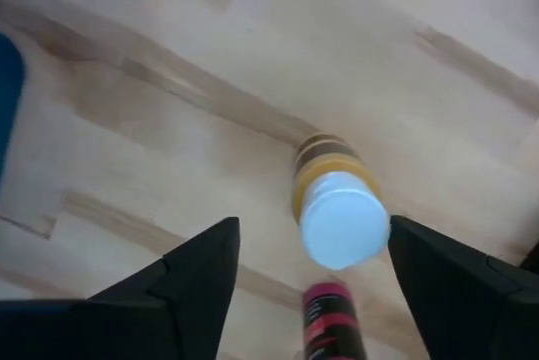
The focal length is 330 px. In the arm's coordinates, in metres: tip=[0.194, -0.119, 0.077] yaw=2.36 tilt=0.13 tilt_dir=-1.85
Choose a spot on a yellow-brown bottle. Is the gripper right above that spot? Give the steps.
Yellow-brown bottle: at (332, 185)
Where the gripper would land: (322, 232)
Error right in the image: about 0.002 m
Error up in the image: about 0.018 m
Image right, in the arm's axes = (cos(yaw), sin(yaw)) = (cos(2.36), sin(2.36)) = (-0.710, 0.704)
Image up, in the arm's axes = (-sin(yaw), cos(yaw)) = (-0.704, -0.710)
Move = error right * image right + error up * image up = 0.002 * (-0.710, 0.704) + 0.018 * (-0.704, -0.710) = (-0.014, -0.011) m
New position = tip + move = (0.194, -0.119) + (-0.014, -0.011) = (0.180, -0.130) m
Length of the move = sqrt((-0.014)^2 + (-0.011)^2) = 0.018 m
Lined up (within 0.02 m)? 0.018 < 0.02, so yes
